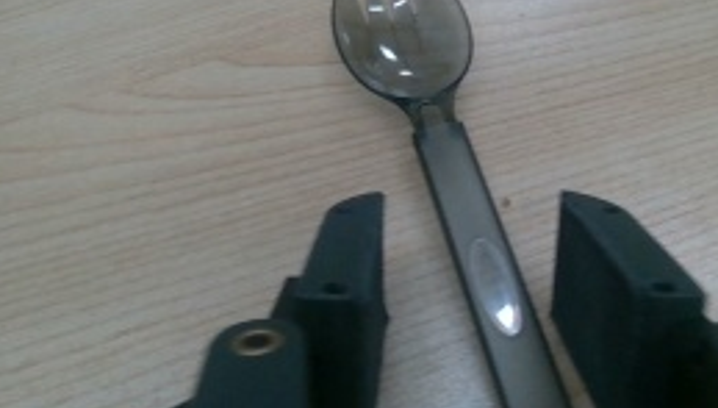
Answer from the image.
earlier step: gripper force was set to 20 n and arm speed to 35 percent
**depth of the dark translucent plastic spork located at (472,212)
Measure in cm. Just the number.**
11.1

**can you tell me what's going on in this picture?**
a dark see-through spoon is lying on a light wood-grain surface, with its bowl near the top of the view. the dark fingers of a gripper are on either side of its handle.

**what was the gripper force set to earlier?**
20 n

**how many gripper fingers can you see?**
two

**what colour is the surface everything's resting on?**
it's a light beige wood colour.

